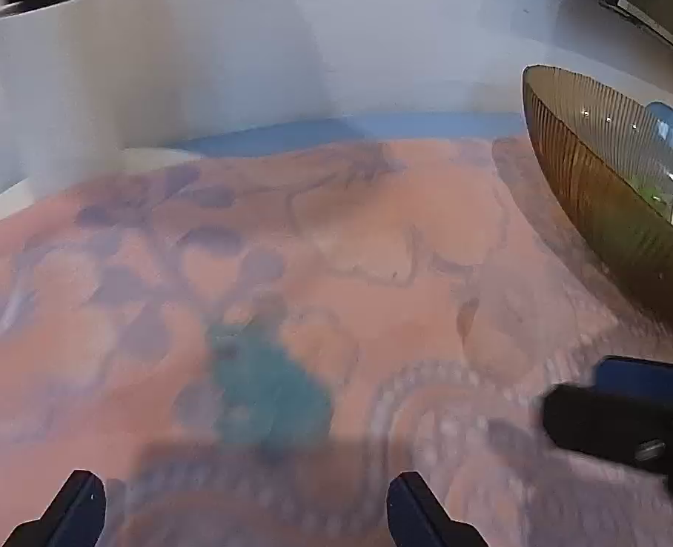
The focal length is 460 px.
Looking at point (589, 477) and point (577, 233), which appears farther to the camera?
point (577, 233)

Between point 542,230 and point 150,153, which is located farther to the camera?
point 542,230

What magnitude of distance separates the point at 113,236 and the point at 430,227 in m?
0.149

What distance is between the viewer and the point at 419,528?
8.7cm

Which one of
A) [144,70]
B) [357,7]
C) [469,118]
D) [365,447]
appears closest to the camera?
[365,447]

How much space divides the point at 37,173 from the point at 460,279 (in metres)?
0.197

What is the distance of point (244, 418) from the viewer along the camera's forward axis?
13.8cm

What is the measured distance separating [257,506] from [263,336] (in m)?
0.059

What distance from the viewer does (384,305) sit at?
0.187 meters

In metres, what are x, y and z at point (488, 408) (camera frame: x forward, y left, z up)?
(0.162, -0.060, -0.048)

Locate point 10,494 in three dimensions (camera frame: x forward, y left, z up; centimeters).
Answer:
(10.2, 10.0, -6.6)

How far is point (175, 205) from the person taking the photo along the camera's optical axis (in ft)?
0.607

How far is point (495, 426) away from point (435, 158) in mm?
175

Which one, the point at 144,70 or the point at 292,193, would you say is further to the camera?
the point at 144,70

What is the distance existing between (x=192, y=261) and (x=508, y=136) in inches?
11.72

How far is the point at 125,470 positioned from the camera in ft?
0.387

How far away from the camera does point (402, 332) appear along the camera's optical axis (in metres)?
0.180

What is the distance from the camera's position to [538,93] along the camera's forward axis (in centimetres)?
26.1

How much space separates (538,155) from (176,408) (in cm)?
23.6

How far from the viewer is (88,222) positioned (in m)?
0.167

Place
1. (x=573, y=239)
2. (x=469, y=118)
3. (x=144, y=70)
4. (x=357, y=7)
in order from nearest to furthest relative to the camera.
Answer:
(x=144, y=70), (x=573, y=239), (x=357, y=7), (x=469, y=118)

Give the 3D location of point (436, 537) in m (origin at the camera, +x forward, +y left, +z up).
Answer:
(0.080, -0.023, -0.051)

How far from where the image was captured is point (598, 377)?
154mm
